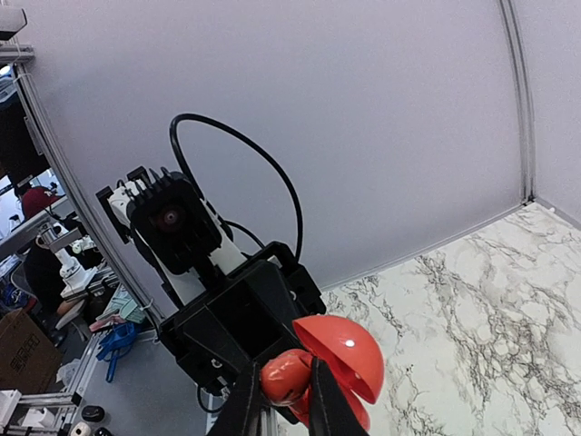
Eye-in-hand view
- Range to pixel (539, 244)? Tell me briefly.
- Close to 49.4 centimetres.
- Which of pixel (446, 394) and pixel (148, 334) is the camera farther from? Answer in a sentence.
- It would be pixel (148, 334).
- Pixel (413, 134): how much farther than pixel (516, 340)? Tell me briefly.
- Just about 22.6 centimetres.
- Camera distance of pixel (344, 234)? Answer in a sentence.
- It's roughly 67.0 centimetres from the lens.
